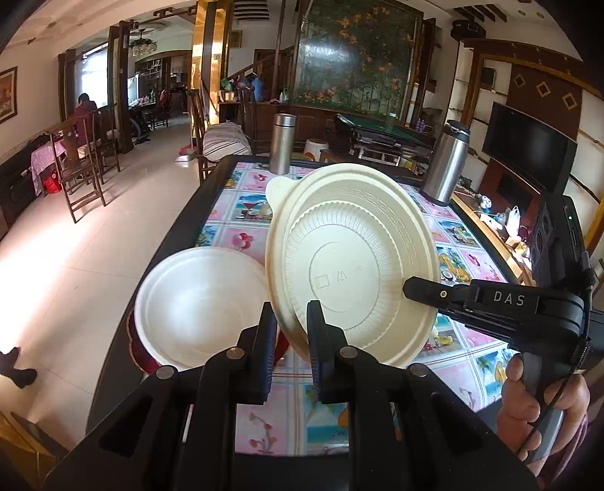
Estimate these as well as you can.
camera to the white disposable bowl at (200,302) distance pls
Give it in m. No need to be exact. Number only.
0.24
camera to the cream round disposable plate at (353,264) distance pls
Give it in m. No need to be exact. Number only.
0.17
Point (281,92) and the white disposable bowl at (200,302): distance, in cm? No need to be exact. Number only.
333
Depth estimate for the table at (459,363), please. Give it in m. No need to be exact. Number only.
0.26
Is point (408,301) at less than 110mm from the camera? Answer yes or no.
no
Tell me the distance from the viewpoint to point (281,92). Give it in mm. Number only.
2724
